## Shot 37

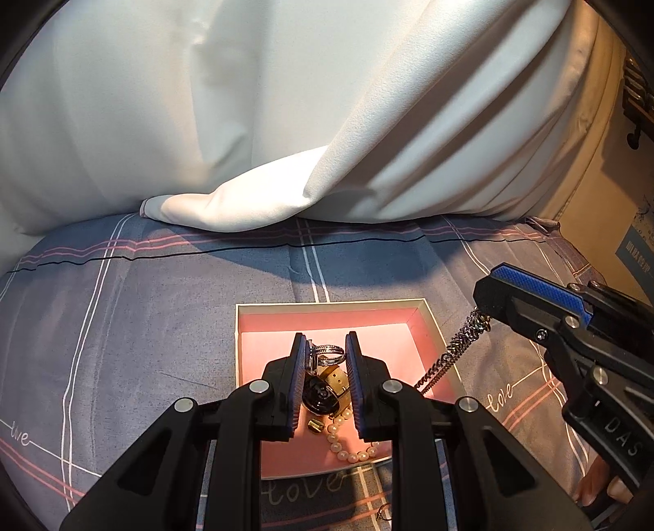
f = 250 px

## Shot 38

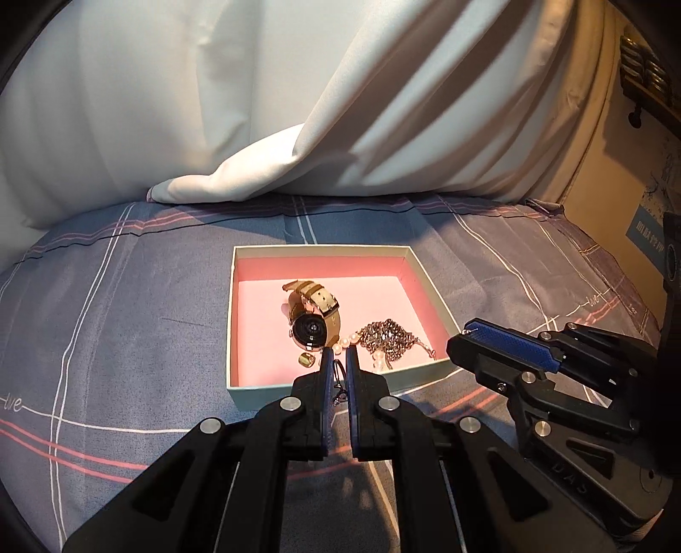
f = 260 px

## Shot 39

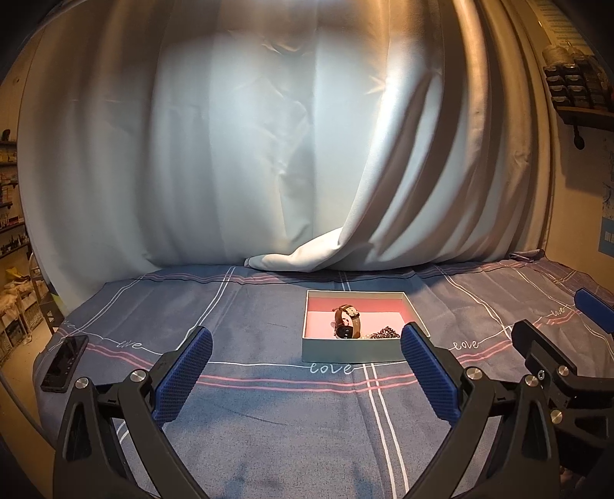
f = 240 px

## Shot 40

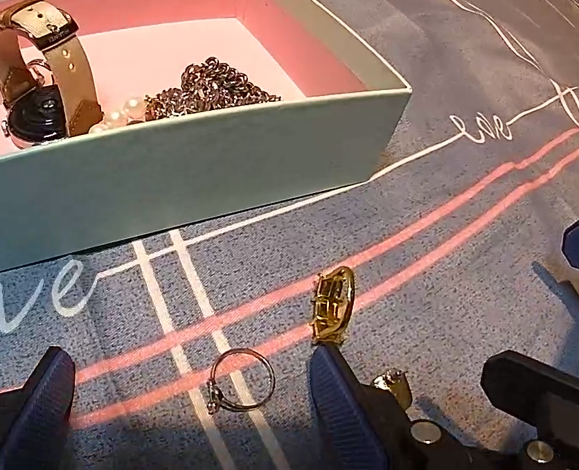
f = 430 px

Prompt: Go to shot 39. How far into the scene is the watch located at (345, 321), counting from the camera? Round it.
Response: 38 centimeters

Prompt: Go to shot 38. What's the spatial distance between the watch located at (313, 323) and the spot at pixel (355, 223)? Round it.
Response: 19 centimeters

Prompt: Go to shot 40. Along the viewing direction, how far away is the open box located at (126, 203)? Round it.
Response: 12 centimeters

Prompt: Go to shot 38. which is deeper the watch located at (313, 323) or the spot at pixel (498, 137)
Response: the spot at pixel (498, 137)

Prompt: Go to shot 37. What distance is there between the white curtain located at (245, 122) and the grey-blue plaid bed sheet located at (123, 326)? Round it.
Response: 29 centimeters

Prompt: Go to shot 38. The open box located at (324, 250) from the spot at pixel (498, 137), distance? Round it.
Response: 40 centimeters

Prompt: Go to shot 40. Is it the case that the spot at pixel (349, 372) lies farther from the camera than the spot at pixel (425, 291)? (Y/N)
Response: N

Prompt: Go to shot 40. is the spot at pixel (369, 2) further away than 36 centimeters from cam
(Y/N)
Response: N

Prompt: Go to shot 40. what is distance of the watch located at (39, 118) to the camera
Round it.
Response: 15 centimeters

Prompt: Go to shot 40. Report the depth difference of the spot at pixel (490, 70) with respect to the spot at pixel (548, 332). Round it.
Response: 11 centimeters

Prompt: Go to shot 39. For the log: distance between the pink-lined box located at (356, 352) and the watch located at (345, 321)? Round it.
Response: 7 centimeters

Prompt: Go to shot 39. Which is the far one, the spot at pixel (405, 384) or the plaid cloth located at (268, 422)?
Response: the spot at pixel (405, 384)

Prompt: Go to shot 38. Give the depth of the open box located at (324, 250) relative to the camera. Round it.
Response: 27 centimeters

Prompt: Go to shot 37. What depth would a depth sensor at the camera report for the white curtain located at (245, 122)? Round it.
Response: 27 centimeters

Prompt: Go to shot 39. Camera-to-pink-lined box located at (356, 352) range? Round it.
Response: 32 centimeters

